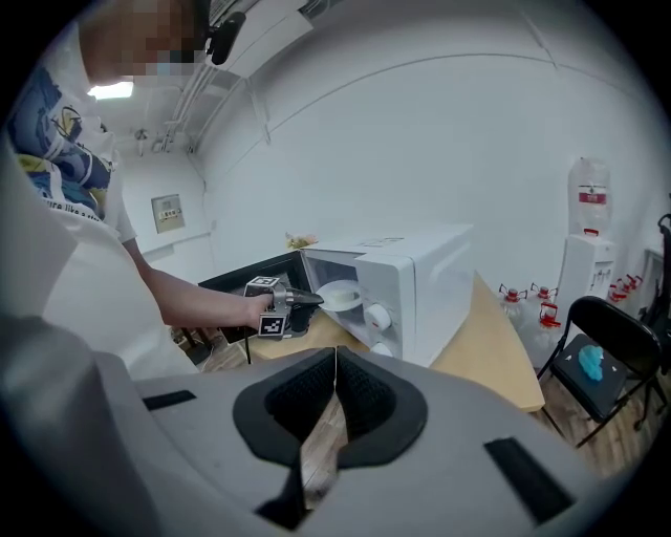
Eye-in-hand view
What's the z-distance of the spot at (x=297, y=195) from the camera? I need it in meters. 1.298m
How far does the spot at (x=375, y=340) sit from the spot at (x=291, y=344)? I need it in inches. 11.8in
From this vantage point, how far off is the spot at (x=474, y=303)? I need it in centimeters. 40.6cm
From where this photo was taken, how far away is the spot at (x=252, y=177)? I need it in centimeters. 150.4cm
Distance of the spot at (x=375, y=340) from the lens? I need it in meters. 0.250m
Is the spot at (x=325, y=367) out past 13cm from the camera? no
